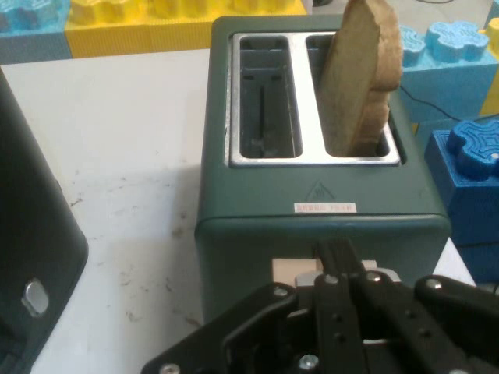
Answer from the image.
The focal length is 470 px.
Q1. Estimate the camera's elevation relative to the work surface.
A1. 32.8 centimeters

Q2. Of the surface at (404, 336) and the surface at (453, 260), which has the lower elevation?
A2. the surface at (453, 260)

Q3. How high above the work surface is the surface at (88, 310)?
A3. 0.0 centimeters

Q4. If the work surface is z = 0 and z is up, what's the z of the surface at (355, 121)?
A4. 16.1 centimeters

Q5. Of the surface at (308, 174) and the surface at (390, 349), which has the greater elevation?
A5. the surface at (390, 349)

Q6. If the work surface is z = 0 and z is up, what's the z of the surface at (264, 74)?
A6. 12.8 centimeters

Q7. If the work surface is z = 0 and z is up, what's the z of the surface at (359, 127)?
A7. 16.0 centimeters

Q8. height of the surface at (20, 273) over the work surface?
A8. 6.6 centimeters

